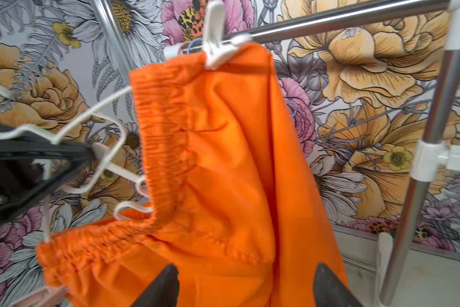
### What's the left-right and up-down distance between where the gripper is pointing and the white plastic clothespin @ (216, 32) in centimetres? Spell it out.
Left: three centimetres, up: ten centimetres

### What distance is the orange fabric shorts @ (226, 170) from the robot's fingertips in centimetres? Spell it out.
Ten centimetres

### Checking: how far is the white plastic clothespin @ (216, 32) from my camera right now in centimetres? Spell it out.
Seventeen centimetres

